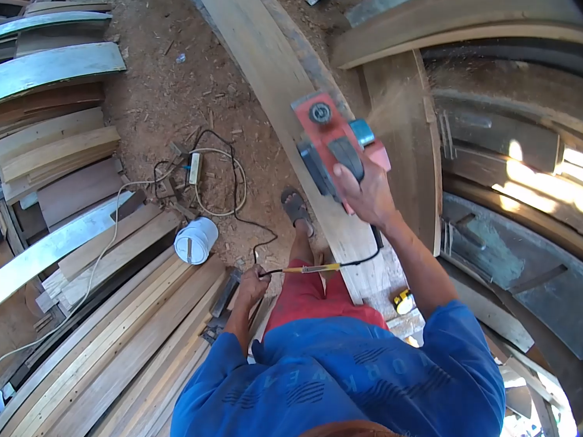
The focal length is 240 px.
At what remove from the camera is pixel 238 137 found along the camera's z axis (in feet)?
3.70

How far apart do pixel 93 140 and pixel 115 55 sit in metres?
0.57

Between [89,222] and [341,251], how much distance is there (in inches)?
49.23

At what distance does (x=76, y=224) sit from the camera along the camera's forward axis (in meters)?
0.86

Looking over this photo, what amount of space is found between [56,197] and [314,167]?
1.40 meters

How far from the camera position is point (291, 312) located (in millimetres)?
630

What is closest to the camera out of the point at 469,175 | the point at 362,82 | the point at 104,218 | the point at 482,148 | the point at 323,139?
the point at 323,139

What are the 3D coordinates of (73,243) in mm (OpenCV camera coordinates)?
(-1057, 128, 801)

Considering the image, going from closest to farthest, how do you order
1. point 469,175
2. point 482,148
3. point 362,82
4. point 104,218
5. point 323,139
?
1. point 323,139
2. point 482,148
3. point 469,175
4. point 362,82
5. point 104,218

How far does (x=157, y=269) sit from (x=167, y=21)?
1429 mm

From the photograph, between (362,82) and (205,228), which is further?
(205,228)

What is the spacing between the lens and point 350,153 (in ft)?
1.18

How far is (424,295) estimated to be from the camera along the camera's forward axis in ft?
1.19

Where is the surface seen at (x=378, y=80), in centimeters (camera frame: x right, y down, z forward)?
(33.0, -50.8, 74.3)

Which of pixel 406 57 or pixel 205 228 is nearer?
pixel 406 57

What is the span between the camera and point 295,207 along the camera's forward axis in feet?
3.88

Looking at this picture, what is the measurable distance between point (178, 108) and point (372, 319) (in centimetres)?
129.3

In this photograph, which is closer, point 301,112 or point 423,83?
point 301,112

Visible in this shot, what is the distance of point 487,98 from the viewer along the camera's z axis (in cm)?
40.9

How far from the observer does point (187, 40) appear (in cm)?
94.5

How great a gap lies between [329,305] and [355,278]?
10.9 centimetres

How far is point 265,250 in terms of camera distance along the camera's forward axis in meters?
1.32

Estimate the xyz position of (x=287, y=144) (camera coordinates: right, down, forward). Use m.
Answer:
(-0.007, -0.158, 0.499)
